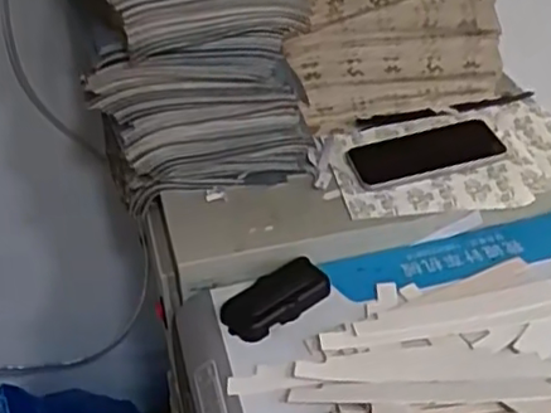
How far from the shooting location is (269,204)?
2.574 feet

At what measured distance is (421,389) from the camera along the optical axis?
2.053ft

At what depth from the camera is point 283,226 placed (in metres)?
0.762

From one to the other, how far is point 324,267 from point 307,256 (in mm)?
23

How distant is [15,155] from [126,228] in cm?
19.1

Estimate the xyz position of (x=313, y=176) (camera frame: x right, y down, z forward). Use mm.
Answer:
(41, -32, 828)

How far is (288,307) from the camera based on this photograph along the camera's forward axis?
0.706 metres

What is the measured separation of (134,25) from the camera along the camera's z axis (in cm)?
69.2

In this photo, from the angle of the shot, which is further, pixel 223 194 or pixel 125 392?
pixel 125 392

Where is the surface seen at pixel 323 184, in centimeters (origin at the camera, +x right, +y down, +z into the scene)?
(5.2, -2.4, 82.0)

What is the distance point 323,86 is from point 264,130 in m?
0.112

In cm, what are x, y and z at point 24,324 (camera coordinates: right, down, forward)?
(-41.3, 19.4, 122.7)

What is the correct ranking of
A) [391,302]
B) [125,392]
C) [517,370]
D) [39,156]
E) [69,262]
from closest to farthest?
[517,370], [391,302], [39,156], [69,262], [125,392]

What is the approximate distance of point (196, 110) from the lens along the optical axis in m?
0.759

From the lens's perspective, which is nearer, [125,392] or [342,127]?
[342,127]

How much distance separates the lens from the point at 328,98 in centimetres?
87.8

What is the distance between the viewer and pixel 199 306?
0.746m

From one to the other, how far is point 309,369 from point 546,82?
85.8 cm

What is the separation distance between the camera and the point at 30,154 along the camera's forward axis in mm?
1067

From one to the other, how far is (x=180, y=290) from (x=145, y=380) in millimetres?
621

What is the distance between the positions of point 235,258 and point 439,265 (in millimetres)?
205

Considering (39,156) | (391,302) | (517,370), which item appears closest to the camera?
(517,370)

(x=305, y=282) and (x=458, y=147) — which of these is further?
(x=458, y=147)
